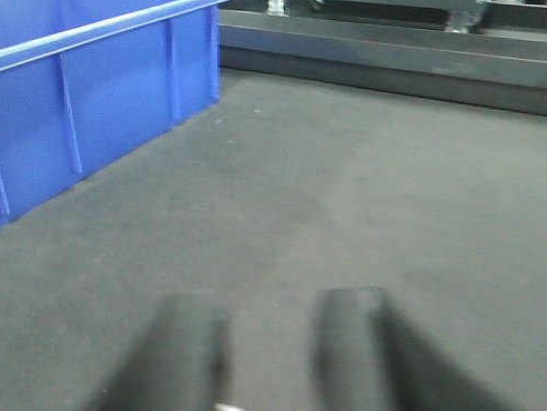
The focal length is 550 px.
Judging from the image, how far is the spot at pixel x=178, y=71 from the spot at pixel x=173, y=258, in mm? around 329 millimetres
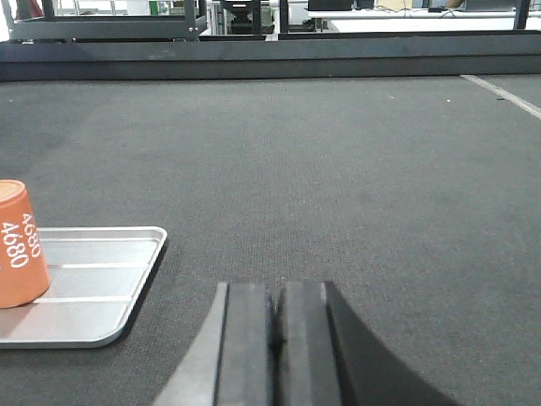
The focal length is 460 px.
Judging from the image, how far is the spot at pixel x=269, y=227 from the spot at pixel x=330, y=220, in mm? around 60 millimetres
